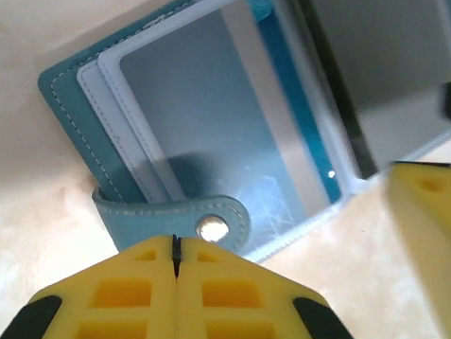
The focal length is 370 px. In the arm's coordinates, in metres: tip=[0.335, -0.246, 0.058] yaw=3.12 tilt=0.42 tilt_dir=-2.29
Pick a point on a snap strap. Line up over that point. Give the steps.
Snap strap: at (163, 218)
Spot straight below the gripper: (156, 220)
Offset right in the picture ~ 0.002 m
Offset up in the picture ~ 0.001 m
Picture right, in the arm's axes = (cos(yaw), sin(yaw)) = (cos(3.12), sin(3.12)) = (-1.000, 0.022)
Picture up, in the arm's axes = (-sin(yaw), cos(yaw)) = (-0.022, -1.000)
Move = offset right * picture right + offset up * picture up = 0.002 * (-1.000, 0.022) + 0.001 * (-0.022, -1.000) = (-0.002, -0.001) m
Target = tip + move = (0.335, -0.246) + (-0.002, -0.001) = (0.333, -0.247) m
Distance to move = sqrt((-0.002)**2 + (-0.001)**2) = 0.002 m
Lined up already (within 0.02 m)? 0.002 < 0.02, so yes
